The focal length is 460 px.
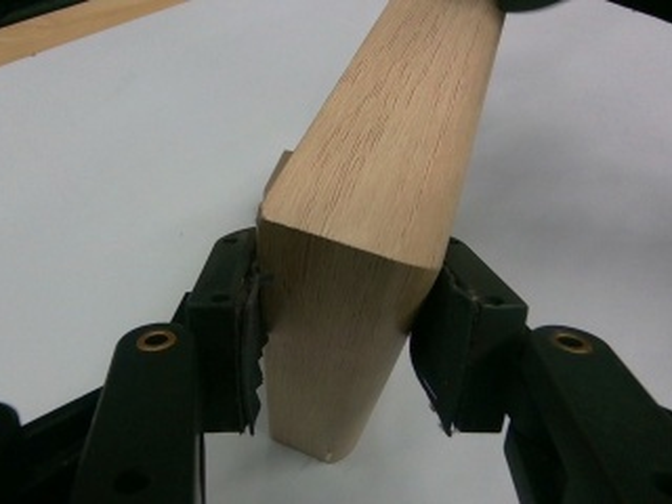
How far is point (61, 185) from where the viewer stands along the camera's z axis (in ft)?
0.752

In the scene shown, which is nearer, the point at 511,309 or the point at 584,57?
the point at 511,309

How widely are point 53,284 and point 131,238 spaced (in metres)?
0.040

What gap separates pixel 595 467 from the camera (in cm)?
4.6

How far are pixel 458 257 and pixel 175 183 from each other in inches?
7.66

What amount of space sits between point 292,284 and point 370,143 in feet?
0.092

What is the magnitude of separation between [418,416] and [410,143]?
0.127 metres

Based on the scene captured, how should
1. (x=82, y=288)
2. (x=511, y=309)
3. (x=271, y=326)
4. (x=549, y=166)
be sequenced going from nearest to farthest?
1. (x=511, y=309)
2. (x=271, y=326)
3. (x=82, y=288)
4. (x=549, y=166)

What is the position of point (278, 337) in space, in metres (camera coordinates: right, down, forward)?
(-0.011, 0.016, 0.086)

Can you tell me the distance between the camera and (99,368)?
174 millimetres

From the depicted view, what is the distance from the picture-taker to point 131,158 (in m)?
0.246

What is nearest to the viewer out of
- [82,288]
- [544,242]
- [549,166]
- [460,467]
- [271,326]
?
[271,326]

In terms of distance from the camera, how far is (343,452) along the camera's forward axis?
0.498ft

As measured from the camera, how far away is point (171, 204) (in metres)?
0.229

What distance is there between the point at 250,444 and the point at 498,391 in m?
0.120

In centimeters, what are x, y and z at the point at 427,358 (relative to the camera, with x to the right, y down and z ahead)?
(1.5, 1.8, 7.9)

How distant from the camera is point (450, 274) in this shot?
74mm

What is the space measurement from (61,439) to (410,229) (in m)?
0.056

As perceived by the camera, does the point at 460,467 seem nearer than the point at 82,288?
Yes

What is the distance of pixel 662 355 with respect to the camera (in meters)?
0.206

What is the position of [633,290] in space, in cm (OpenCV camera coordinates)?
(13.9, 1.8, 22.6)

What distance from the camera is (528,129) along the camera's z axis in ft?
0.972
